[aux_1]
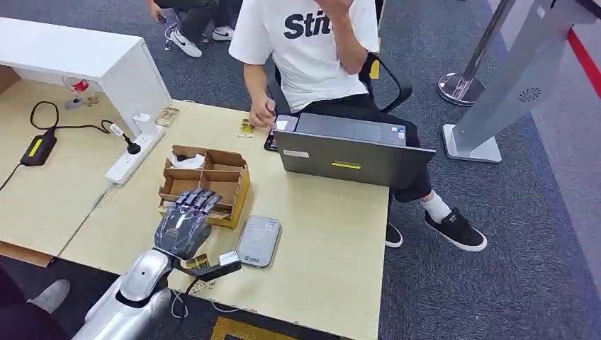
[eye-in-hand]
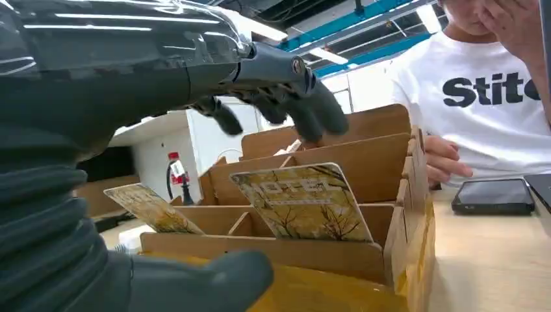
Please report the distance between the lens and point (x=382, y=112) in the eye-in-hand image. About 257 millimeters.
